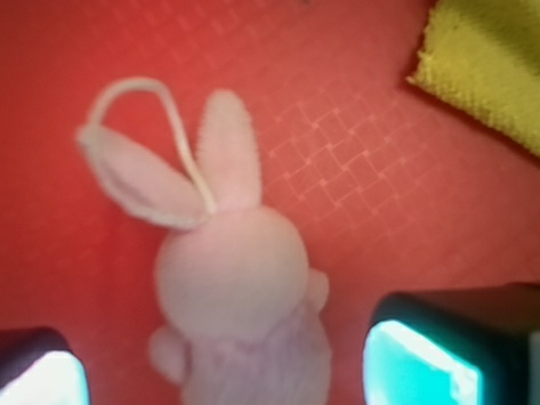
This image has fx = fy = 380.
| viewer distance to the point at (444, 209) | 12.3 cm. |
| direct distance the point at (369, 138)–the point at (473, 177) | 3.5 cm. |
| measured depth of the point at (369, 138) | 12.2 cm. |
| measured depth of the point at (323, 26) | 12.1 cm. |
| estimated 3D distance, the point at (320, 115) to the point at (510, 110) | 5.8 cm. |
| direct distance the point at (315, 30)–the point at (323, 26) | 0.3 cm. |
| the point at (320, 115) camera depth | 12.1 cm. |
